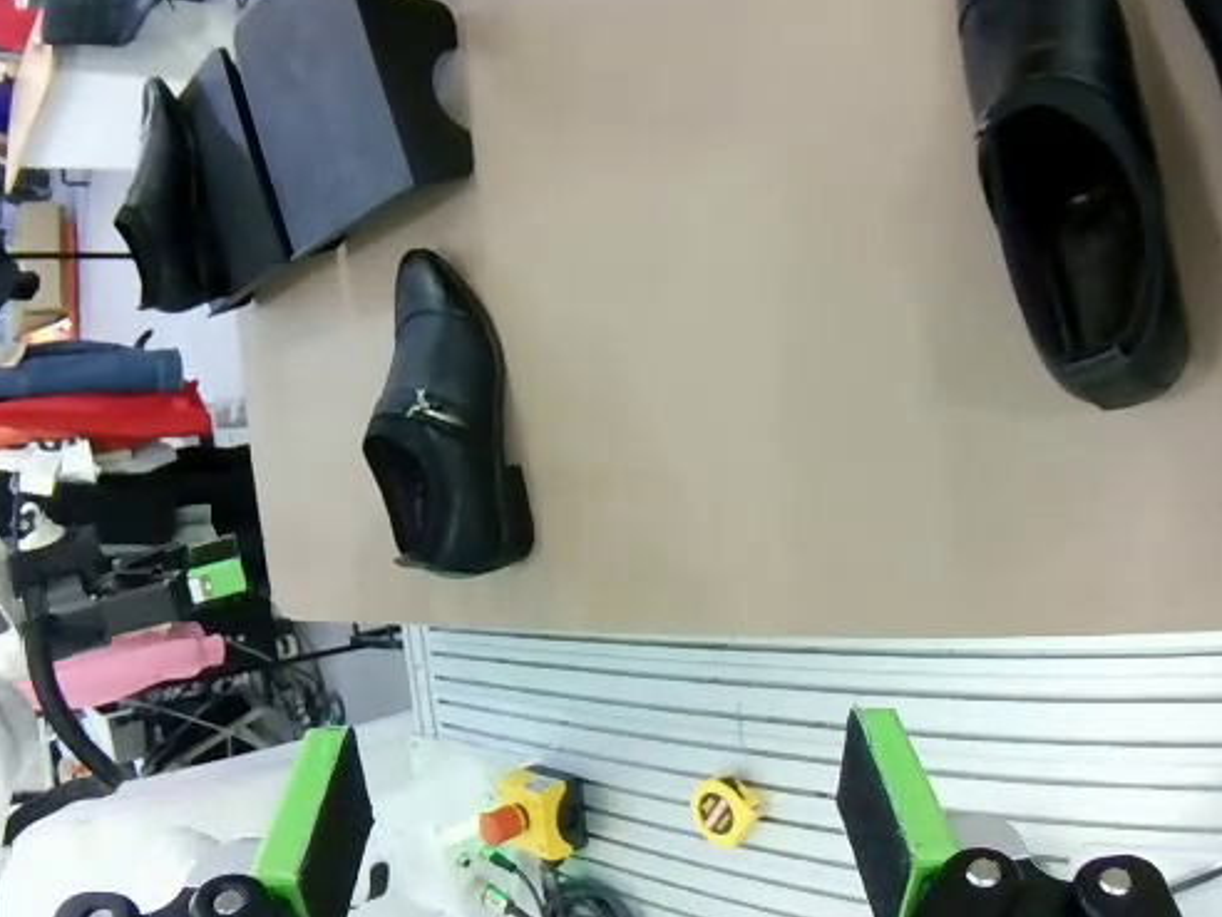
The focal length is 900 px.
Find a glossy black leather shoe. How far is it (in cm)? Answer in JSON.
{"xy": [453, 493], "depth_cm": 64.7}
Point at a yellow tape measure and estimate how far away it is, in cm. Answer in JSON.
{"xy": [724, 803], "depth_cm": 73.2}
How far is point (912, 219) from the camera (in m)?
0.446
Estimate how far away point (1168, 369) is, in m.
0.320
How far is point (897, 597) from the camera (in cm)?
47.8
